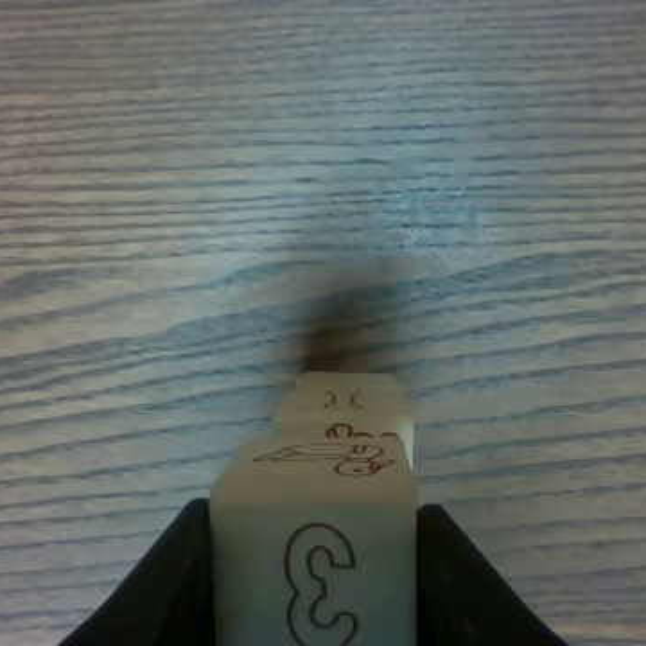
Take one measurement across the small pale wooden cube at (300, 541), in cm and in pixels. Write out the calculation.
Physical span ≈ 2.8 cm
Endpoints: (214, 541), (415, 541)
Span in pixels = 415 - 214 = 201 px
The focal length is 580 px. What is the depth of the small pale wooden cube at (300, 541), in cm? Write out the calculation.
Distance = focal length · physical span / span in pixels = 580 · 2.8 / 201 = 8.1 cm
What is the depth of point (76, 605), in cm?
19.1
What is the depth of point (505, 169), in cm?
18.0
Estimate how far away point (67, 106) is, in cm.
18.2
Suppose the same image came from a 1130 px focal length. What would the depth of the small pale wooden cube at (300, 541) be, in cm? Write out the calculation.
Distance = focal length · physical span / span in pixels = 1130 · 2.8 / 201 = 15.7 cm
